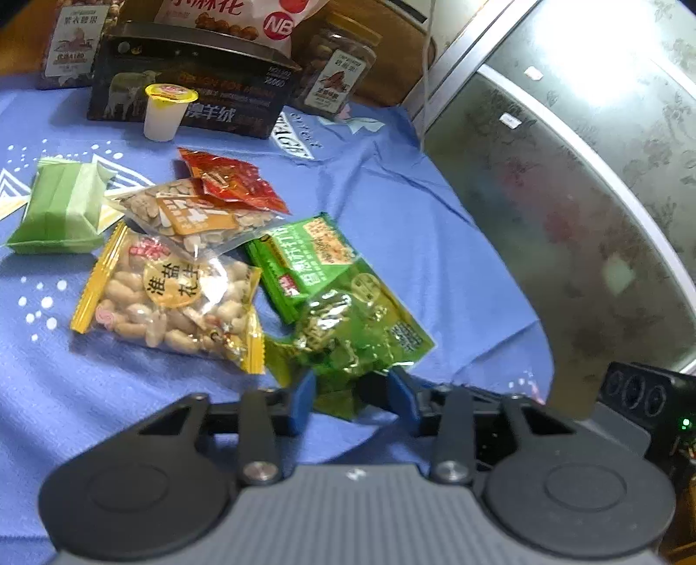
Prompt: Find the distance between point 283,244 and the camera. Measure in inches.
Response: 7.6in from the camera.

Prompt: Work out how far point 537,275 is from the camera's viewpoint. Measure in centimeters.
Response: Roughly 51.1cm from the viewpoint.

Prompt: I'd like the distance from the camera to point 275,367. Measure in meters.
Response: 0.160m, roughly.

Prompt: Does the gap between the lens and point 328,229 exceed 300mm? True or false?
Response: False

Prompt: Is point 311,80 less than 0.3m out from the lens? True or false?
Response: False

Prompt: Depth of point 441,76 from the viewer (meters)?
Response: Roughly 0.553m from the viewpoint.

